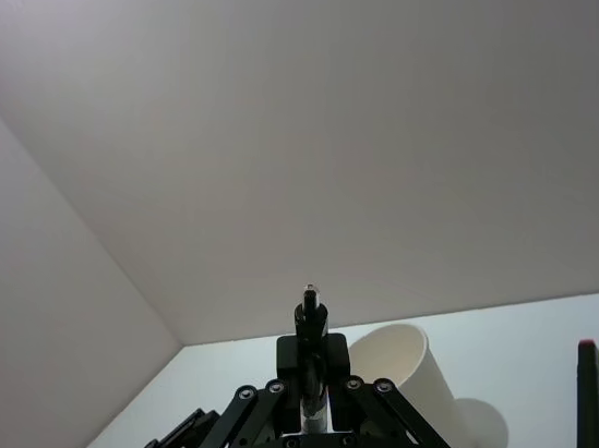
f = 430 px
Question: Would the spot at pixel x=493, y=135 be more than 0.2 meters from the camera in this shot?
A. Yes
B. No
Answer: A

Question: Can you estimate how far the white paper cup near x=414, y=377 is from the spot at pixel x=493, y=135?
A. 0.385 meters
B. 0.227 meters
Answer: B

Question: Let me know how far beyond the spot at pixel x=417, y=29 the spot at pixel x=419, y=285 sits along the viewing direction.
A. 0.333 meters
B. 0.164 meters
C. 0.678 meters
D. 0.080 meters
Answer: B

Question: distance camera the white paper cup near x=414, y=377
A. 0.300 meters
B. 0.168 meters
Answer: A

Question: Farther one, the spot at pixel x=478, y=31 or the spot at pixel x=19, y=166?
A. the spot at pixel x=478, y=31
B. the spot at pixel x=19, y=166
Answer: B

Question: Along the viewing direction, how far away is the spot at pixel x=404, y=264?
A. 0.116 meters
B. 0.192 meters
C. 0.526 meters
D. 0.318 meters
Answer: C

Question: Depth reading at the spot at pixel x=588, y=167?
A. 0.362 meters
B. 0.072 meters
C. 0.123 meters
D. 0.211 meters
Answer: A

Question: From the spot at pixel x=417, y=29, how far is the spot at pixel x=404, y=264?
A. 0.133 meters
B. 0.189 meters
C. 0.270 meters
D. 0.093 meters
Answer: C

